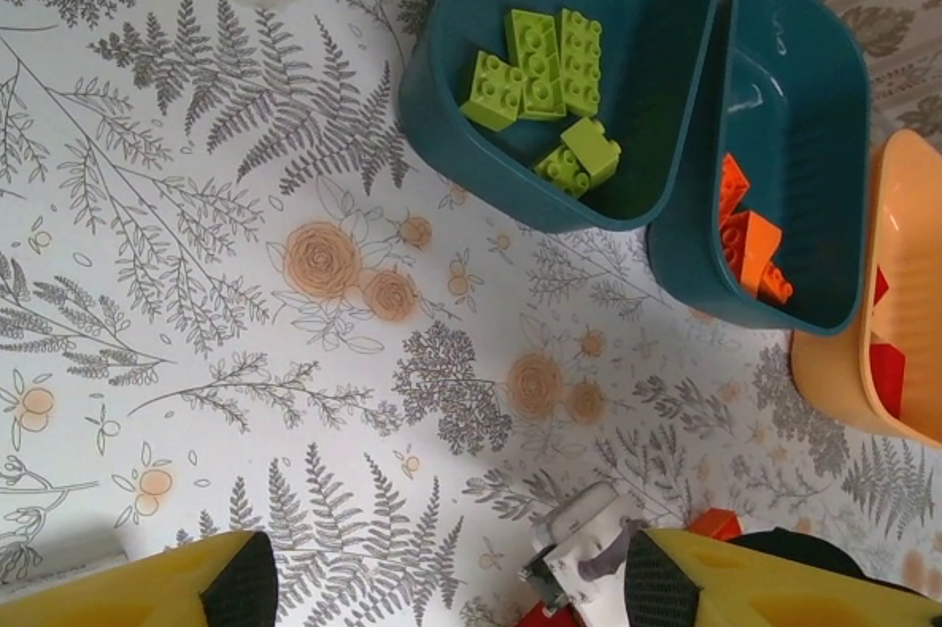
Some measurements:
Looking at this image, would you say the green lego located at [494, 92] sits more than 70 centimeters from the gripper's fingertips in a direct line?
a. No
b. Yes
a

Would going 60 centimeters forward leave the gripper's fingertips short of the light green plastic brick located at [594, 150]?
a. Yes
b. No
b

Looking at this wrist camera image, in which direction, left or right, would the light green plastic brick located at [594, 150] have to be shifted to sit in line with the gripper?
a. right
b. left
b

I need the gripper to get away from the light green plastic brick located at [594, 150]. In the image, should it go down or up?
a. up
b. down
b

